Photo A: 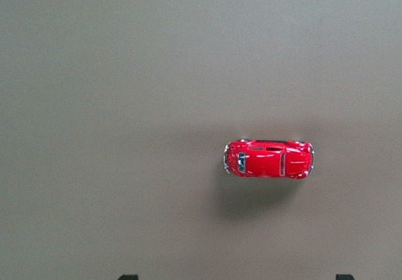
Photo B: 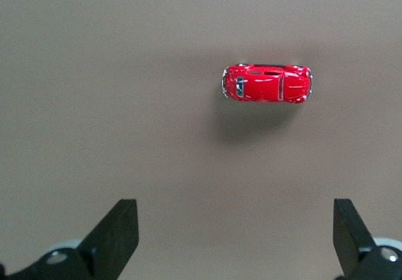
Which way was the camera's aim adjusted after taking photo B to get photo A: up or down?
up
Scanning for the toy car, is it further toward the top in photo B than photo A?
yes
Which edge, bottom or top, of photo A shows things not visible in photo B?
top
